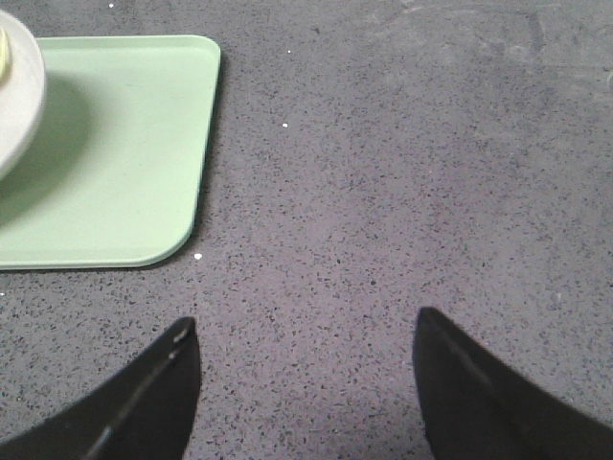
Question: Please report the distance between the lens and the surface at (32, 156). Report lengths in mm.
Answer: Estimated at 377 mm.

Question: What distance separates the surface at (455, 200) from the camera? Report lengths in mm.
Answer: Its depth is about 343 mm.

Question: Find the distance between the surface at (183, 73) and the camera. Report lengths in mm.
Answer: It's 444 mm away.

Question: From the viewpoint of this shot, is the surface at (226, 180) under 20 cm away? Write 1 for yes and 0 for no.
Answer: 0

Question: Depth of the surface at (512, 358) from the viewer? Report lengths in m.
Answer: Depth: 0.270 m.

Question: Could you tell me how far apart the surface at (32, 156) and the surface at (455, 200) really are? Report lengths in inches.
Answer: roughly 12.9 in

